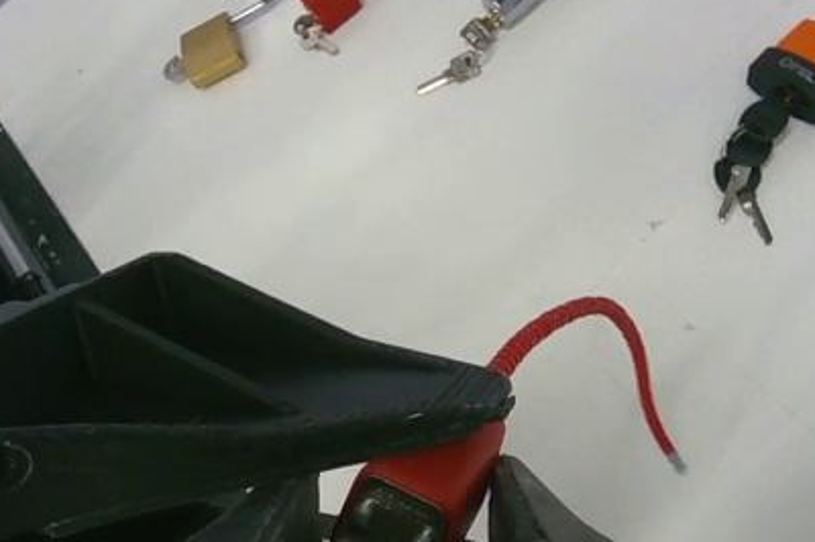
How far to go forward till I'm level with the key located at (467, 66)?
37.9 centimeters.
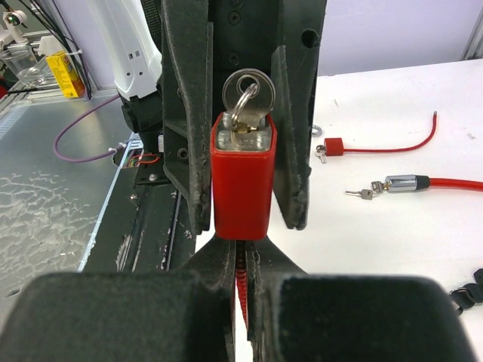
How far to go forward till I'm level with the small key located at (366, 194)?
20.3 centimeters.
